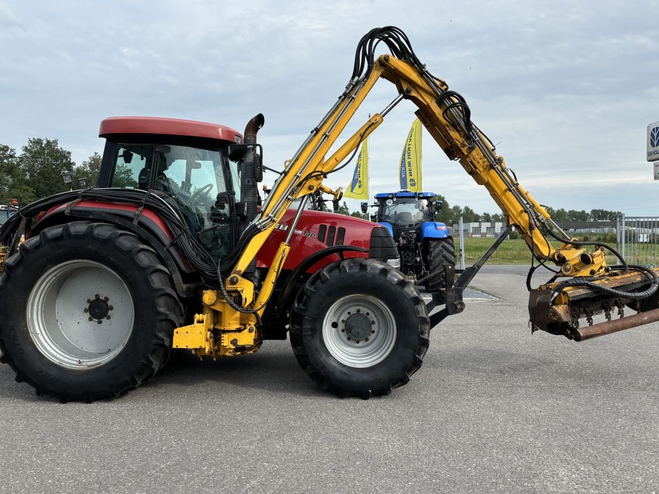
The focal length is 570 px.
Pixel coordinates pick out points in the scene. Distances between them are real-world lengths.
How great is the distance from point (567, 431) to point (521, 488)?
3.29 ft

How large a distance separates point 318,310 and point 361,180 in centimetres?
1530

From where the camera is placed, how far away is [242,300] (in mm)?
4471

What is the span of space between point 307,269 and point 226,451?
6.21 ft

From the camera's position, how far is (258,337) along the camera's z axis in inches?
187

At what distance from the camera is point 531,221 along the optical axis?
5.18m

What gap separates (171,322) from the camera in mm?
4299

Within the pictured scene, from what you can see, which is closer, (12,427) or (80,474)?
(80,474)

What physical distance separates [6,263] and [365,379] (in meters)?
2.95

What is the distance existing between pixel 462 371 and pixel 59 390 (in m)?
3.44

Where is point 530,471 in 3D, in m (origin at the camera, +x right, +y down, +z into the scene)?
(1.10, 1.23, 3.18)

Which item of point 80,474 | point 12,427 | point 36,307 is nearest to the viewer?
point 80,474

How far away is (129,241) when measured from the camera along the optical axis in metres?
4.30

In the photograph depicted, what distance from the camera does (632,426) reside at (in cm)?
388

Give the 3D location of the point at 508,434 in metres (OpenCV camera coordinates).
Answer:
(1.15, 1.20, 3.71)

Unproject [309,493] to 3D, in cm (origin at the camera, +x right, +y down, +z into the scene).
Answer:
(-10, 124, 289)

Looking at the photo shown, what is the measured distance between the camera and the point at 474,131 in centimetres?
513

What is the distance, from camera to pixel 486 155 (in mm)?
5133

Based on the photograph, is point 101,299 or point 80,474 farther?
point 101,299

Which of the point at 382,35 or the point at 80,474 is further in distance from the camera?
the point at 382,35

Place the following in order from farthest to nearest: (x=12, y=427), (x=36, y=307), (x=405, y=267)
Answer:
(x=405, y=267), (x=36, y=307), (x=12, y=427)

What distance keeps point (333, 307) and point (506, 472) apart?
185 centimetres

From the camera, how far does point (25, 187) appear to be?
3884 centimetres
